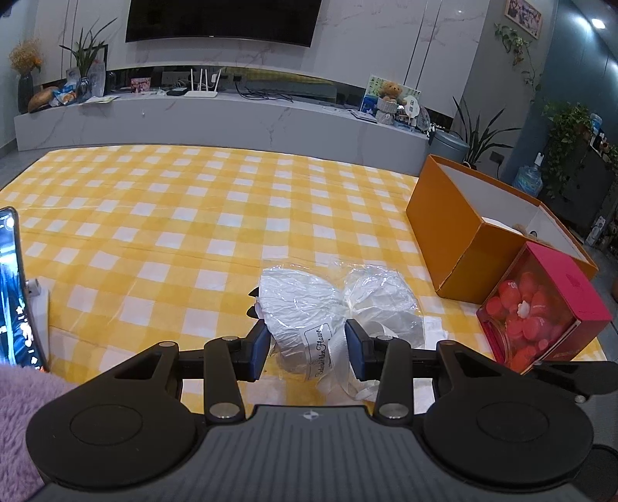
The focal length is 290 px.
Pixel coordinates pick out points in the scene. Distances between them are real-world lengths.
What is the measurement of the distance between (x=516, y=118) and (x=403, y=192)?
89.31 inches

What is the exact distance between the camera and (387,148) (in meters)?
1.702

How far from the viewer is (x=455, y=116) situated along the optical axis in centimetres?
179.8

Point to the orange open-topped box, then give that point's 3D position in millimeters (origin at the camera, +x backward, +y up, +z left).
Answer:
(455, 231), at (-315, 34, -172)

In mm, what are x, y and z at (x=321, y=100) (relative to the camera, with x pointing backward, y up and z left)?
(-1726, 1069, -62)

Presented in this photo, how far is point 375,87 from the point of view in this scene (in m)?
1.631

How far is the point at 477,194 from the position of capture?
1.470ft

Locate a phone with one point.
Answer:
(12, 289)

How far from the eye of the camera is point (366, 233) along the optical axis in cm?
40.3

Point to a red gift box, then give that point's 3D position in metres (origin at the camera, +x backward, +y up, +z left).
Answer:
[548,312], at (-0.217, -0.054, -0.241)

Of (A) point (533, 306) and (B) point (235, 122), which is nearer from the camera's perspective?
(A) point (533, 306)

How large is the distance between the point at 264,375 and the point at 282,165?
16.19 inches

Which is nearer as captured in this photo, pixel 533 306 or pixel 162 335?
pixel 162 335

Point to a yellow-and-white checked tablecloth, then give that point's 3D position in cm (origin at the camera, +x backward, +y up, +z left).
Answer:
(193, 216), at (-35.1, 5.7, 15.4)

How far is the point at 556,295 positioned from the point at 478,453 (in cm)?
26.6

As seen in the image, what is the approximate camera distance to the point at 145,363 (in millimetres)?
82

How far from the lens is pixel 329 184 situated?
0.500m

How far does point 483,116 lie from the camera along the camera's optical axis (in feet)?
5.855

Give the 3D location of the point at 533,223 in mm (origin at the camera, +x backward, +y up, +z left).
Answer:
(-460, 77, -458)

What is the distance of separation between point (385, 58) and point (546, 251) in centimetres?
184.1

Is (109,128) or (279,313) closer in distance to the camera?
(279,313)
